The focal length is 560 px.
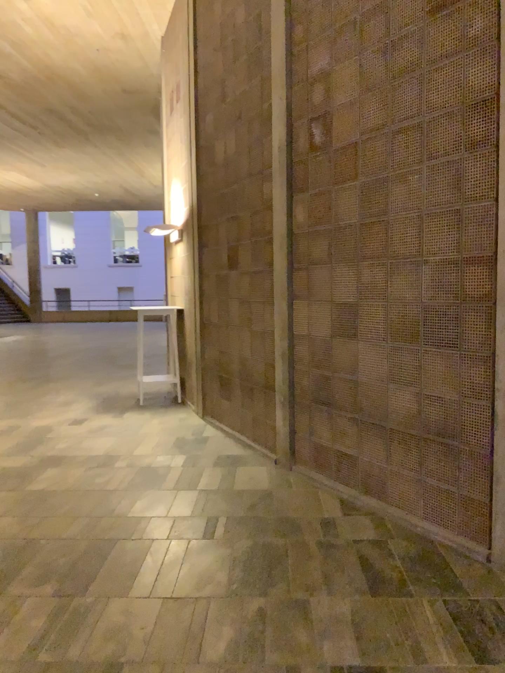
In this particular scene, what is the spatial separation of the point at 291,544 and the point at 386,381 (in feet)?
3.62

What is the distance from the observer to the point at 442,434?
308 centimetres

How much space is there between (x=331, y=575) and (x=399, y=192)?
2.11 m

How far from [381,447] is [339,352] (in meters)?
0.68

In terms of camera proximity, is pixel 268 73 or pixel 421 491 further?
pixel 268 73

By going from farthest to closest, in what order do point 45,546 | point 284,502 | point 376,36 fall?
1. point 284,502
2. point 376,36
3. point 45,546

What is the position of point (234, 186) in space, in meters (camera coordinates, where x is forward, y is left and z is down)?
(4.81, 0.15, -1.22)

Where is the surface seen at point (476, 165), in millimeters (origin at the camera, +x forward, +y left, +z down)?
(2797, -1121, -816)

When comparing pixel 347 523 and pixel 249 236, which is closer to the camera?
pixel 347 523

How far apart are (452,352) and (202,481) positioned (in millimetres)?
2048

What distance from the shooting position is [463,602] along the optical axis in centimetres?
249

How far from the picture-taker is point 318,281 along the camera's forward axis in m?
3.91

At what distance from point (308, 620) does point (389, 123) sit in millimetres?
2650

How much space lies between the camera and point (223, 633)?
2.30m

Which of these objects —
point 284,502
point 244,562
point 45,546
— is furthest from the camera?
point 284,502

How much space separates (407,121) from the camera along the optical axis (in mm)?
3143

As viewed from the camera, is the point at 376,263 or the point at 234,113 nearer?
the point at 376,263

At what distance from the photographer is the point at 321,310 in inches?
154

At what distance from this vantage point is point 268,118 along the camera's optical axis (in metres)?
4.40

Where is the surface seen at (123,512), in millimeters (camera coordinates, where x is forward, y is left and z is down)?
(3521, 803, 1153)

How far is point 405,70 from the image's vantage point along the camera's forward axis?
314 centimetres

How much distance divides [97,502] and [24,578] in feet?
3.16

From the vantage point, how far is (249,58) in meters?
4.46
